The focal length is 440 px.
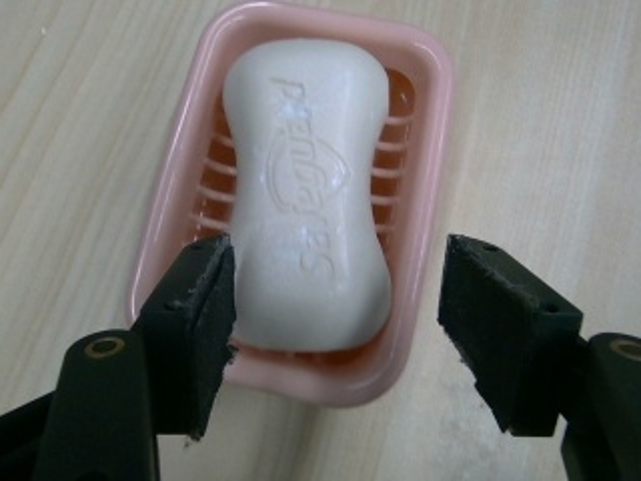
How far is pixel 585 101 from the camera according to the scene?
172 mm

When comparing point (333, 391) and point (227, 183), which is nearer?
point (333, 391)

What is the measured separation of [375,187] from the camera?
0.496 ft

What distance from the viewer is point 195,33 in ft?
0.574

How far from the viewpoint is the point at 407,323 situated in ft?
0.409

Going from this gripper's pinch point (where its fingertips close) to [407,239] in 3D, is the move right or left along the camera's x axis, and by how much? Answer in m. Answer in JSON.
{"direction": "right", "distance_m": 0.021}

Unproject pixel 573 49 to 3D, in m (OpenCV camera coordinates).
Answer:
(0.100, -0.076, 0.176)

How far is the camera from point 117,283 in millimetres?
158

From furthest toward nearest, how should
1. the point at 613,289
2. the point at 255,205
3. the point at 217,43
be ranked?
the point at 613,289 → the point at 217,43 → the point at 255,205

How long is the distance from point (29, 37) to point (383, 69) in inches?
5.89

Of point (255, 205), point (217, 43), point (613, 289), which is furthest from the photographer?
point (613, 289)

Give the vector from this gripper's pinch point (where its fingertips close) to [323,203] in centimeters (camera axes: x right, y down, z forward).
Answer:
(-0.4, -1.7, 0.2)

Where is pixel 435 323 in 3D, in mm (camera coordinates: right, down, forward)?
(41, 30, 157)

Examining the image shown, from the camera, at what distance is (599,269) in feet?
0.530

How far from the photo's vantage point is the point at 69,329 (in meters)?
0.154

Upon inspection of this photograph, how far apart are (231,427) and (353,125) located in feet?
0.357

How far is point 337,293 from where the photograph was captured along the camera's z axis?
4.49 inches

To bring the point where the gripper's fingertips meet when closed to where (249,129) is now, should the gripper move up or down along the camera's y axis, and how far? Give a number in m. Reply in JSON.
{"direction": "up", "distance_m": 0.038}

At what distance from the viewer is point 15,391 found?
15.0 centimetres

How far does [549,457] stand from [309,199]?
0.400ft

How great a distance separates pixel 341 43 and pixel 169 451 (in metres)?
0.145

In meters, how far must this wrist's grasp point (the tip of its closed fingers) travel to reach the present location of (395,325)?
0.026

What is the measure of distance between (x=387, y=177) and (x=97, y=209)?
0.359 ft

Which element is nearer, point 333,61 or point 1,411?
point 333,61

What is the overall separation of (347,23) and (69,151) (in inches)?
4.57

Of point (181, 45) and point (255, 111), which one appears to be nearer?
point (255, 111)

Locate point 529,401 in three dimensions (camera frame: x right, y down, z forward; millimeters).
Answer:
(34, 27, 73)
